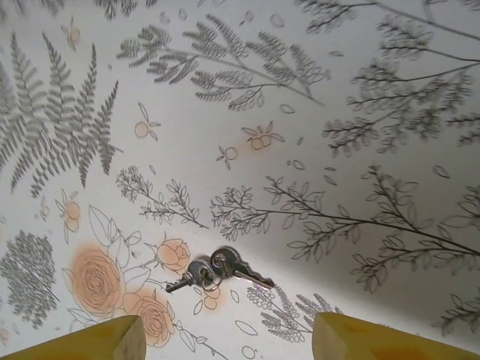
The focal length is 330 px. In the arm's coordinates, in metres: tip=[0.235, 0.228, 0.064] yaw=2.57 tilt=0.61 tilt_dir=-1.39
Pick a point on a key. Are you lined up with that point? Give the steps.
Key: at (226, 263)
Going straight down, the gripper lands at: (281, 284)
Error right in the image: about -0.025 m
Error up in the image: about 0.008 m
Image right, in the arm's axes = (cos(yaw), sin(yaw)) = (cos(2.57), sin(2.57)) = (-0.841, 0.541)
Image up, in the arm's axes = (-sin(yaw), cos(yaw)) = (-0.541, -0.841)
Move = error right * image right + error up * image up = -0.025 * (-0.841, 0.541) + 0.008 * (-0.541, -0.841) = (0.017, -0.020) m
Target = tip + move = (0.235, 0.228) + (0.017, -0.020) = (0.252, 0.208) m
Distance to move = sqrt(0.017^2 + (-0.020)^2) = 0.026 m
Lined up (within 0.02 m)? 0.026 >= 0.02, so no
